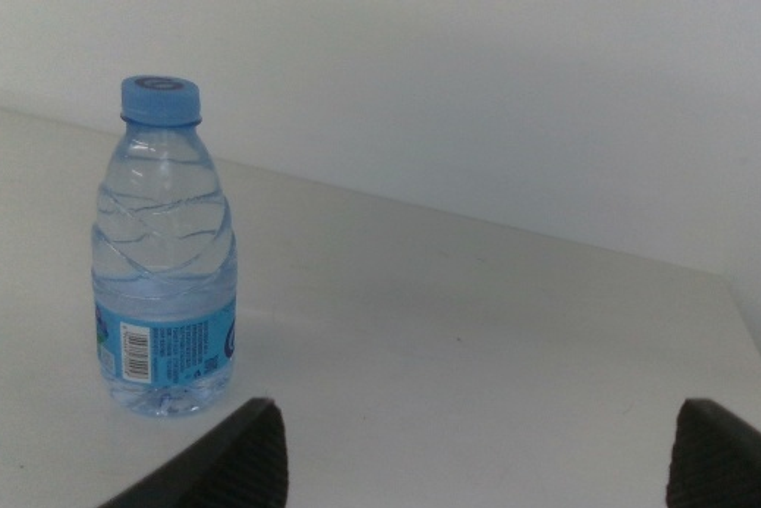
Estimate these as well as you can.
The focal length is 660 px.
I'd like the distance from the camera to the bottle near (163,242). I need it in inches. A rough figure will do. Looks like 12 inches.
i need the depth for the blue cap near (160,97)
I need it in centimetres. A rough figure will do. Roughly 28 centimetres from the viewpoint.
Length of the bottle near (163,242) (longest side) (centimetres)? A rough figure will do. I make the bottle near (163,242) about 17 centimetres.
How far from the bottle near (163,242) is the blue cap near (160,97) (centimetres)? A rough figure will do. Around 6 centimetres.
